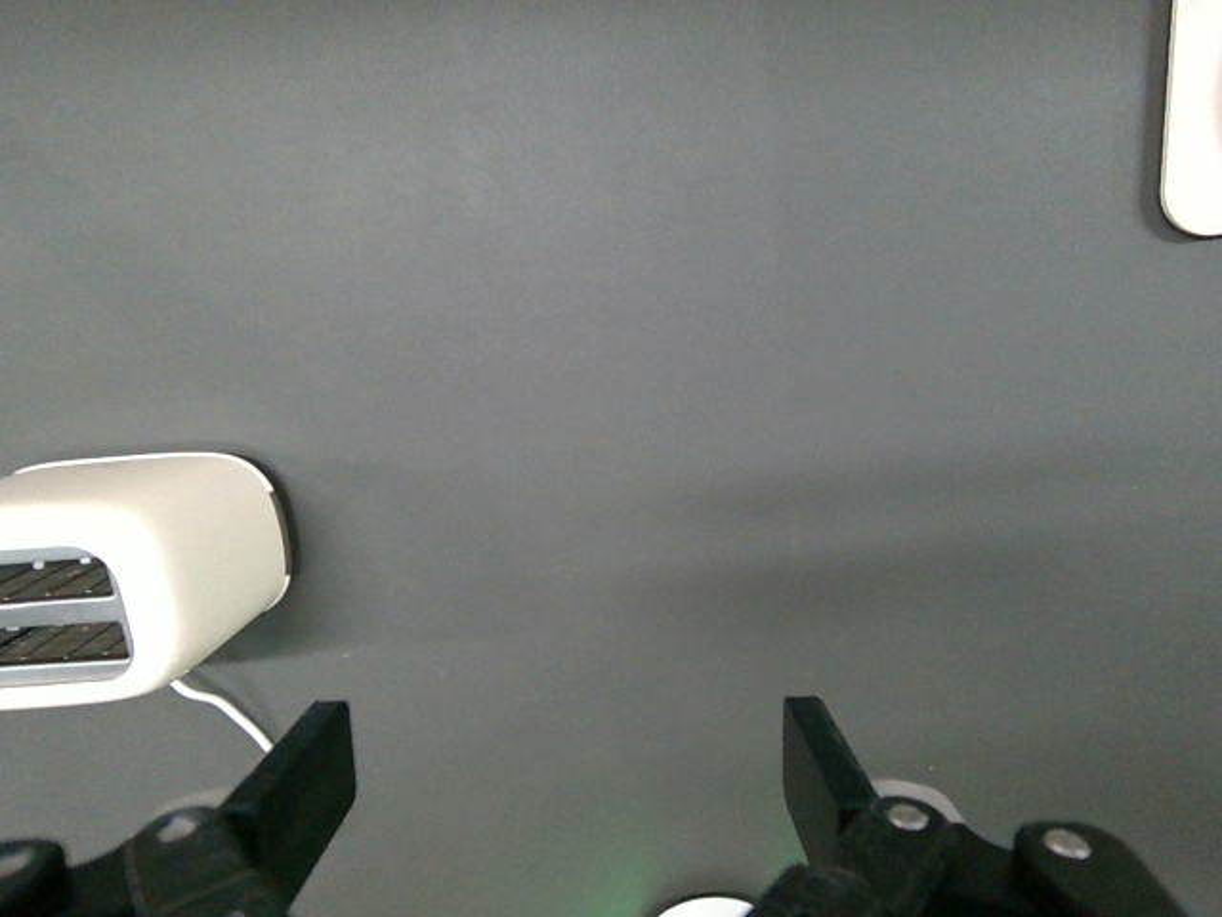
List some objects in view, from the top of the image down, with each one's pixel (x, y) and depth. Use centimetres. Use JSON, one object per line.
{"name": "white plastic object", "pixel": [193, 547], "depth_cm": 47.7}
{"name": "white plastic object", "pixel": [216, 700], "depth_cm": 63.3}

